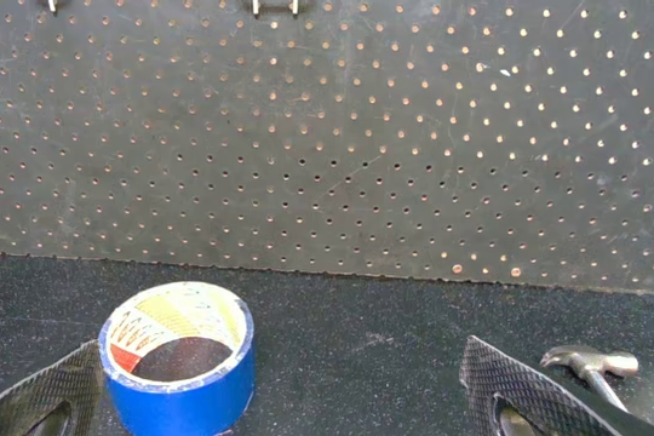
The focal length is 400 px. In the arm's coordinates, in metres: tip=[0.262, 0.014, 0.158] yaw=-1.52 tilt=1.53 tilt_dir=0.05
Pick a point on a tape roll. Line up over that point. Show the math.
Tape roll: at (178, 356)
Where the gripper would land: below the image
Gap right in the image ≈ -0.074 m
Gap up in the image ≈ 0.124 m
Image right, in the arm's axes = (cos(yaw), sin(yaw)) = (cos(-1.52), sin(-1.52)) = (0.051, -0.999)
Image up, in the arm's axes = (-sin(yaw), cos(yaw)) = (0.999, 0.051)
Move = gap right * image right + gap up * image up = -0.074 * (0.051, -0.999) + 0.124 * (0.999, 0.051) = (0.120, 0.080) m
Target = tip + move = (0.262, 0.014) + (0.120, 0.080) = (0.382, 0.094) m
Length of the move = sqrt(0.120^2 + 0.080^2) = 0.144 m
Lined up already (within 0.02 m)? 0.144 >= 0.02, so no
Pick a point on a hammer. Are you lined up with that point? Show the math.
Hammer: at (592, 362)
Where the gripper would land: below the image
Gap right in the image ≈ 0.211 m
Gap up in the image ≈ 0.116 m
Image right, in the arm's axes = (cos(yaw), sin(yaw)) = (cos(-1.52), sin(-1.52)) = (0.051, -0.999)
Image up, in the arm's axes = (-sin(yaw), cos(yaw)) = (0.999, 0.051)
Move = gap right * image right + gap up * image up = 0.211 * (0.051, -0.999) + 0.116 * (0.999, 0.051) = (0.127, -0.205) m
Target = tip + move = (0.262, 0.014) + (0.127, -0.205) = (0.389, -0.191) m
Length of the move = sqrt(0.127^2 + (-0.205)^2) = 0.241 m
Lined up (within 0.02 m)? 0.241 >= 0.02, so no
